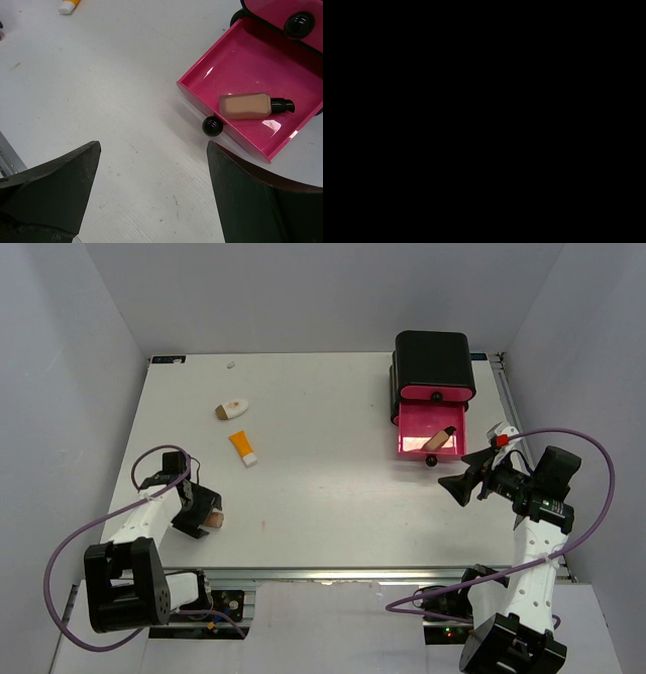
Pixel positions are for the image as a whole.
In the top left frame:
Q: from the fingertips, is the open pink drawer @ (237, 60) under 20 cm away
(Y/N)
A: N.
